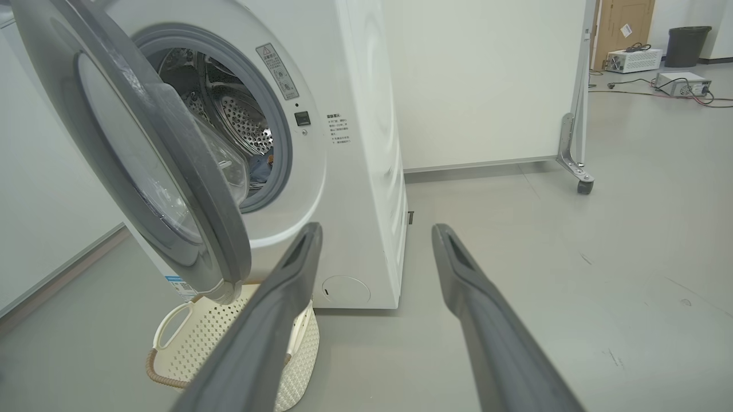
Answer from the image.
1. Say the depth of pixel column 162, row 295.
Around 815 mm
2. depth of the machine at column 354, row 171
Around 447 mm
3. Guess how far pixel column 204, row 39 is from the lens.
Around 390 mm
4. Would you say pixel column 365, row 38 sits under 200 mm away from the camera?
No
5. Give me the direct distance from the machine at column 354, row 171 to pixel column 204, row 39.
Around 285 mm
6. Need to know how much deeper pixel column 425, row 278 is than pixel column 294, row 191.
Around 202 mm
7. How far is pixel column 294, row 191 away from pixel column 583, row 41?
Around 987 mm
